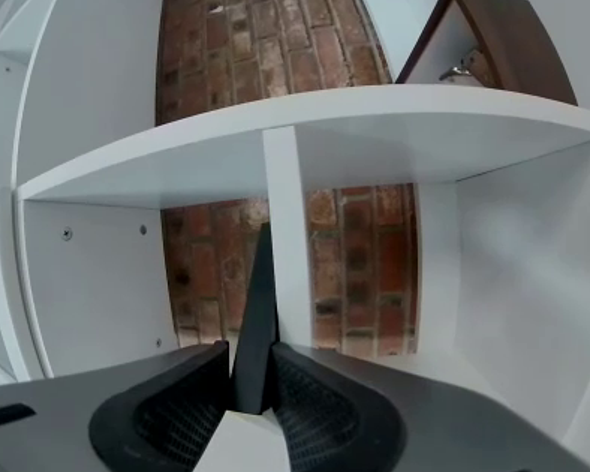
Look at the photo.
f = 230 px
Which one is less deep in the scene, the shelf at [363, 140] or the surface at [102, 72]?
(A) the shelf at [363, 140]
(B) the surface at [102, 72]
A
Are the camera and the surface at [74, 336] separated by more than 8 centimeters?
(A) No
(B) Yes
B
